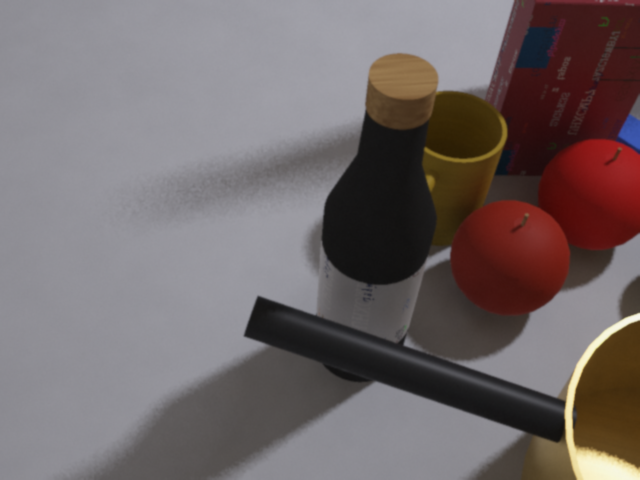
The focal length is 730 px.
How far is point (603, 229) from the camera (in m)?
0.504
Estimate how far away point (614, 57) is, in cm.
49.8
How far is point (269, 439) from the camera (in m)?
0.450
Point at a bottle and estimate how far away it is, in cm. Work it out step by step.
Location: (381, 209)
Edge pixels: (338, 181), (434, 207)
Apparent size = sqrt((434 - 338)^2 + (207 - 181)^2) = 99 px
True size: about 5.0 cm
Distance from the camera = focal length * true size / apparent size = 730 * 5.0 / 99 = 36.9 cm
